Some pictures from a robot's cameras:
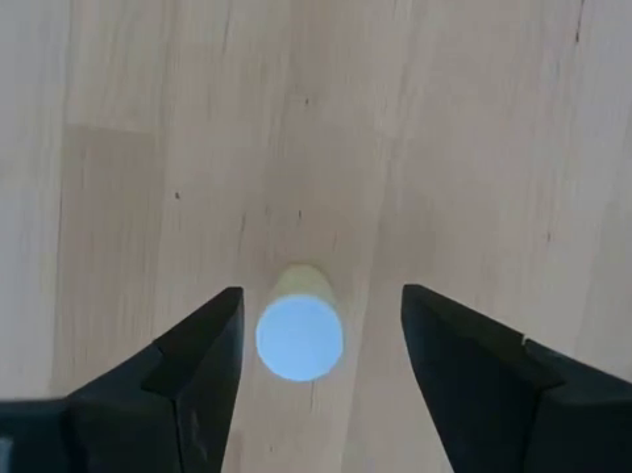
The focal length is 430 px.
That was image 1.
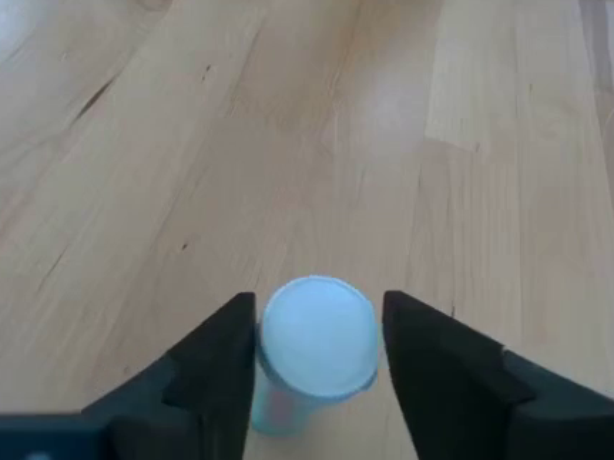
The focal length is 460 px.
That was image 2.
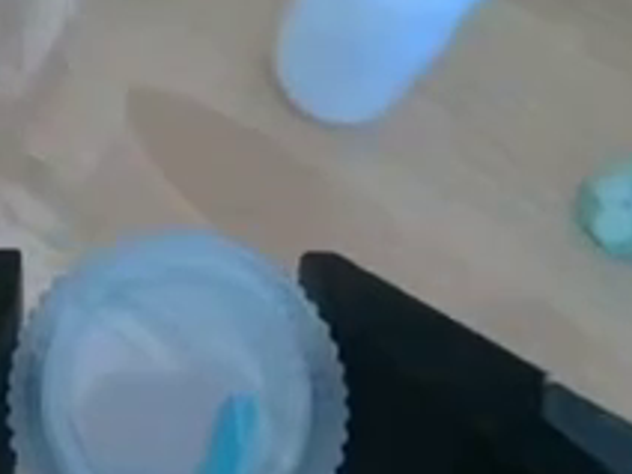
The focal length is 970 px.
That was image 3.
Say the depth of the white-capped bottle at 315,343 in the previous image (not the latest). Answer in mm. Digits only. 94
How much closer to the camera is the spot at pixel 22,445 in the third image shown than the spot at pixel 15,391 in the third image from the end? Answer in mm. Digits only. 107
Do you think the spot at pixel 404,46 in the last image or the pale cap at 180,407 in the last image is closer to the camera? pale cap at 180,407 in the last image
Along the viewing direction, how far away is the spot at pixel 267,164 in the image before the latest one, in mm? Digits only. 194
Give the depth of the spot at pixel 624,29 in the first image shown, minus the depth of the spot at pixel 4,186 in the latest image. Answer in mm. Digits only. -43
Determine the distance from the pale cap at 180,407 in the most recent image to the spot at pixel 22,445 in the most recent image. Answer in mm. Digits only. 15
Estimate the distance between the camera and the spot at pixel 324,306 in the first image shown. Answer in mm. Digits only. 125
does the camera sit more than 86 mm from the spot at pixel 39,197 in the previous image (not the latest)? Yes.
